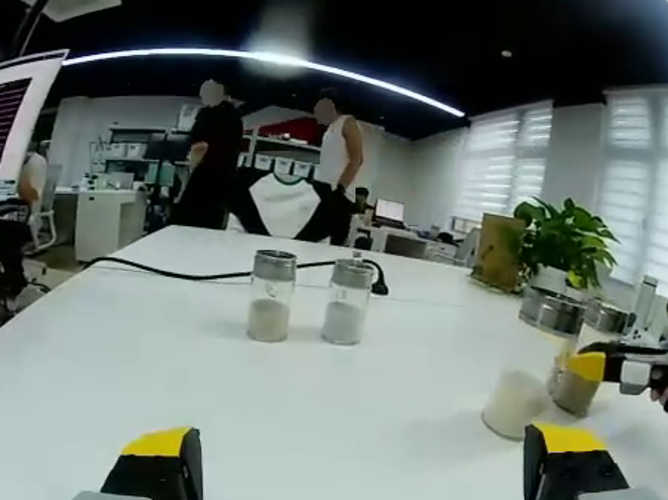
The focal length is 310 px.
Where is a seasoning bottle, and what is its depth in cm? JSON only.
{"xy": [274, 267], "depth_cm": 29.2}
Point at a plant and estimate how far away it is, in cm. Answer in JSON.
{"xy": [565, 238], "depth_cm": 78.5}
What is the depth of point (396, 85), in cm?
307.4
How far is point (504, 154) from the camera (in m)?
3.146
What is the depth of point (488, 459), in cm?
19.5
